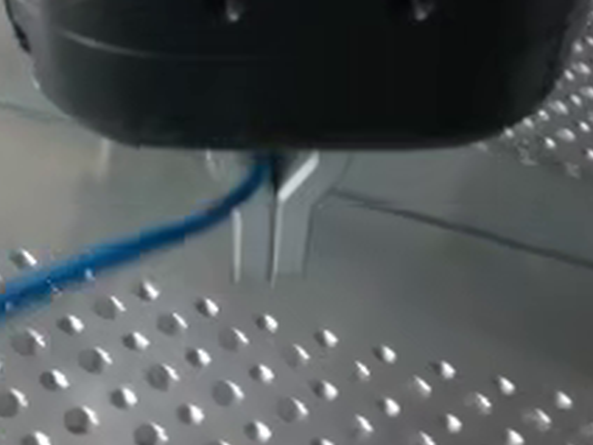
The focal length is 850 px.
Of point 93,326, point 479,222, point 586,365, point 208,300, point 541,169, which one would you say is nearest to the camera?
point 93,326

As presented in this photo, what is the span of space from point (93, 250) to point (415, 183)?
0.139 meters

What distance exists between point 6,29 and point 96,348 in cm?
15.8

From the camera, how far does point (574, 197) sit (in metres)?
0.376

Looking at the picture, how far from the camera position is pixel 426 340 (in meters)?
0.295

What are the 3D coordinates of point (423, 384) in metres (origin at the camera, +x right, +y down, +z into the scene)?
(0.041, 0.052, 0.282)

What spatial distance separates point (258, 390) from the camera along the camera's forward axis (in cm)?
26.0

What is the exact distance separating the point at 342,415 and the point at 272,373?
24 mm

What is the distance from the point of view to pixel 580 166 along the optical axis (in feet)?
1.287

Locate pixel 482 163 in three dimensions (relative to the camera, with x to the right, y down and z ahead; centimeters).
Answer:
(7.9, -2.5, 37.3)

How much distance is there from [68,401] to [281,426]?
0.206 feet

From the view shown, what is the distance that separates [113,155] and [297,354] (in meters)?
0.102

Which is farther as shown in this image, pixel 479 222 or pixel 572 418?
pixel 479 222

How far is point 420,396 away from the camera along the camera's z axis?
0.911ft

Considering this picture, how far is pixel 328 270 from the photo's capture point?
0.304 metres

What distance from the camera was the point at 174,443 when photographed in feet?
0.782

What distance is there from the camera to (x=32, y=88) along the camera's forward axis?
0.320 meters

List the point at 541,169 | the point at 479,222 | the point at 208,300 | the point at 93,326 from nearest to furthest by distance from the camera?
the point at 93,326, the point at 208,300, the point at 479,222, the point at 541,169

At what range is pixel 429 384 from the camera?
28.2 cm

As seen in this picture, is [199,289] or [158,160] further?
[158,160]

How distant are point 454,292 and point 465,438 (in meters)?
0.060

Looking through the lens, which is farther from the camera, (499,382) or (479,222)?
(479,222)

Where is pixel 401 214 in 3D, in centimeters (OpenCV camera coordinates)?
(4.0, -0.3, 33.6)
